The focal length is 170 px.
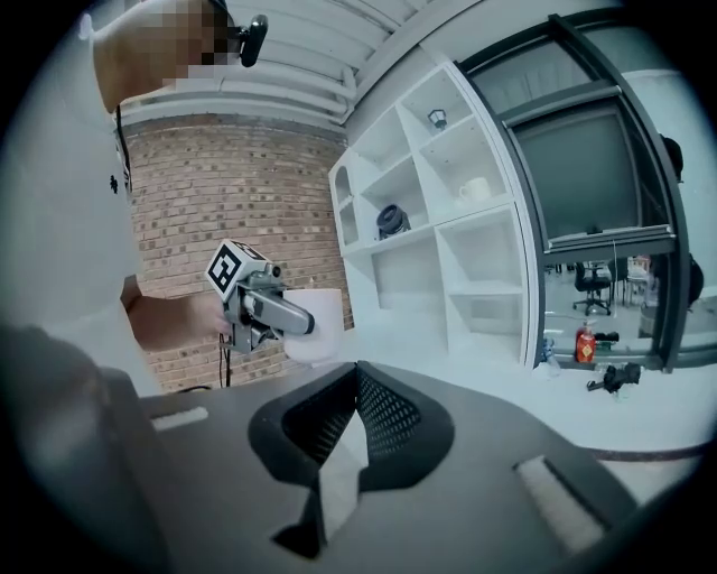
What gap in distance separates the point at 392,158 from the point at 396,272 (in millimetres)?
769

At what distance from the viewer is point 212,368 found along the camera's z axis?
0.761m

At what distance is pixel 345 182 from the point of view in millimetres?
1098

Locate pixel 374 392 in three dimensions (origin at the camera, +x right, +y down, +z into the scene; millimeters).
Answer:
(9, 63, 87)

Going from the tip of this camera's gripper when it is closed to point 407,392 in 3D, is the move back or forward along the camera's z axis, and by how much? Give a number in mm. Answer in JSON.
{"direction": "back", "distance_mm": 33}

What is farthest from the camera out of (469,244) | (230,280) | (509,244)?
(469,244)

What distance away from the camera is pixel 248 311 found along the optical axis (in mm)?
197

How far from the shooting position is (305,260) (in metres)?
1.154

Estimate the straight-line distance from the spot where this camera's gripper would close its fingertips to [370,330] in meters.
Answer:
1.031

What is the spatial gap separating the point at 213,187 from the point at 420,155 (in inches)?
47.70

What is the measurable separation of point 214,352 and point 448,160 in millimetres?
1617

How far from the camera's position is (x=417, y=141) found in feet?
1.914

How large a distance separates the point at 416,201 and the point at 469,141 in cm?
43.3

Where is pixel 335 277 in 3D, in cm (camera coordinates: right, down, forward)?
(-17.7, -4.3, 128.3)

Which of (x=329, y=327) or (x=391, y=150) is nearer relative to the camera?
(x=329, y=327)

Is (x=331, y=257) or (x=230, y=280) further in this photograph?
(x=331, y=257)

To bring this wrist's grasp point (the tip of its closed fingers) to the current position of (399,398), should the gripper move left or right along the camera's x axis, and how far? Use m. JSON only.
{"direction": "right", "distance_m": 0.027}

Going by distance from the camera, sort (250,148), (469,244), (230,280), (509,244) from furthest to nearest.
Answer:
(250,148) > (469,244) > (509,244) > (230,280)

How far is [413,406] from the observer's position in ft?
0.210

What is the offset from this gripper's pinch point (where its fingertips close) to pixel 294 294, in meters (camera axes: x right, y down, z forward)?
(-0.066, -0.040, 0.077)

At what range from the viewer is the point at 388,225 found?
844 mm

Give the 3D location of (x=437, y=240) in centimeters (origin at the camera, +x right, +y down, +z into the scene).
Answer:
(29.7, -16.1, 59.7)

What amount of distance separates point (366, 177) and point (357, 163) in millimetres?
110

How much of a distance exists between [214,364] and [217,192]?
1.071 m

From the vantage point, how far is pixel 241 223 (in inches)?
36.05

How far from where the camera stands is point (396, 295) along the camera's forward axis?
1.181 meters

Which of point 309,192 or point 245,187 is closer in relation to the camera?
point 245,187
